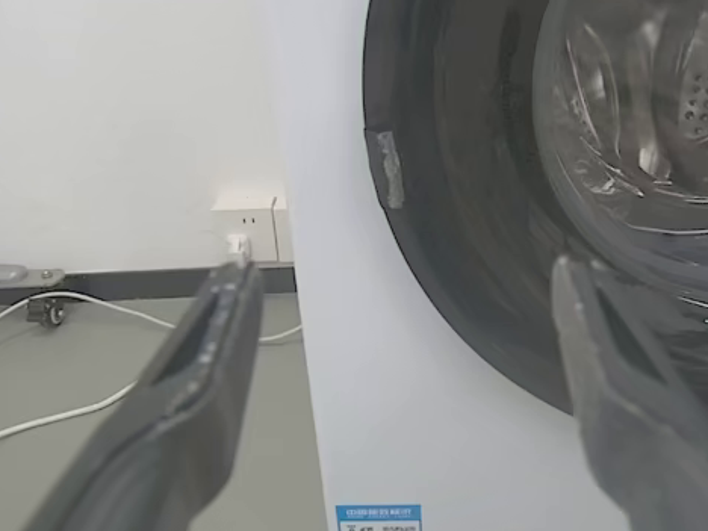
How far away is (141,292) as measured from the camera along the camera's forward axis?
128.6cm

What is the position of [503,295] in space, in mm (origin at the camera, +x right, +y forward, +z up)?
(95, 467, -19)

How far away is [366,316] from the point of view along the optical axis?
519 millimetres

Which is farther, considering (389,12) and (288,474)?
(288,474)

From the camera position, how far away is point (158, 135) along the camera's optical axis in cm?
114.3

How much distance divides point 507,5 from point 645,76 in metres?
0.12

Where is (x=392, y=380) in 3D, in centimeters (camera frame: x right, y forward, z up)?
(2.9, 54.5, -8.3)

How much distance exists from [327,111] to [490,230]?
12.3 centimetres

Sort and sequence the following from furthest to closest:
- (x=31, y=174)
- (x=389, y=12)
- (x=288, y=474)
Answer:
(x=31, y=174), (x=288, y=474), (x=389, y=12)

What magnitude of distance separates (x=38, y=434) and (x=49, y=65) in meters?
0.51

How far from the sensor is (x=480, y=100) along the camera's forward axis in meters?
0.42

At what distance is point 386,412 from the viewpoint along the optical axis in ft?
1.84

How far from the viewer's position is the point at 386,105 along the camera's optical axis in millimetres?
415

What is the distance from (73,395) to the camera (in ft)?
3.53

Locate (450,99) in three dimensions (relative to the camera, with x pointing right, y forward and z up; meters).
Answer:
(0.055, 0.415, 0.095)

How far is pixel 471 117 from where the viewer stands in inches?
16.64

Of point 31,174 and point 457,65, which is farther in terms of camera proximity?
point 31,174

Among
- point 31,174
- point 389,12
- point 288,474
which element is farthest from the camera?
point 31,174

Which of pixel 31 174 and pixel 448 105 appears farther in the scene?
pixel 31 174

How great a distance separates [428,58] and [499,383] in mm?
250

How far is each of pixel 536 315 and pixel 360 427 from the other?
0.570 feet

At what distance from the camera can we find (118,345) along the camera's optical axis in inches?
46.43

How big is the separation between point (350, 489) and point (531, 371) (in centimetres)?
20.0
